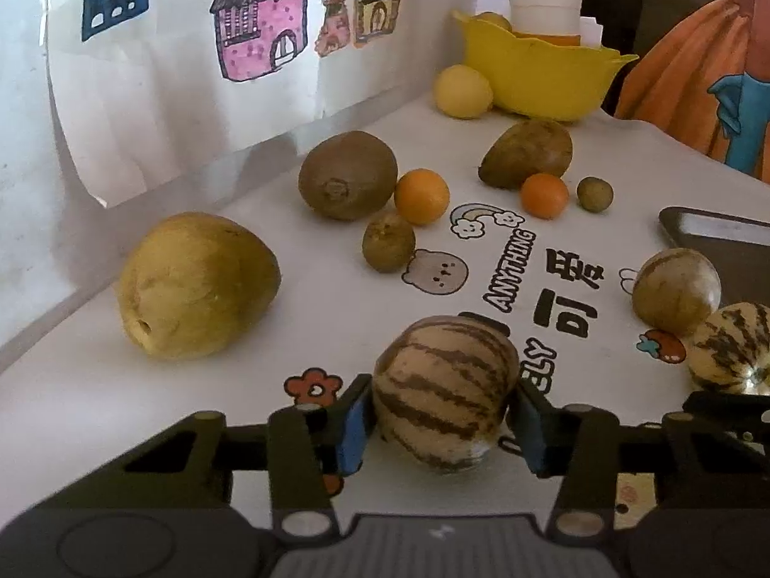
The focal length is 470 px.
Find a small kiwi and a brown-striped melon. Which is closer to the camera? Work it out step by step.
Small kiwi: pixel (389, 242), depth ~ 22.9 cm
Brown-striped melon: pixel (443, 392), depth ~ 12.5 cm
Depths: 12.5 < 22.9
Closer to the camera: brown-striped melon
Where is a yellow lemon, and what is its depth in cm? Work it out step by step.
Location: (463, 90)
Opposite edges: (432, 92), (493, 92)
Size in pixels = 493 - 432 = 61 px
Physical size ~ 6.2 cm
Distance = focal length * physical size / size in pixels = 470 * 6.2 / 61 = 47.8 cm
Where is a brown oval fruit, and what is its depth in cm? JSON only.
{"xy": [527, 152], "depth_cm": 32.5}
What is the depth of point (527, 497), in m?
0.149
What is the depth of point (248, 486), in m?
0.132
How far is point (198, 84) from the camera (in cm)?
19.9
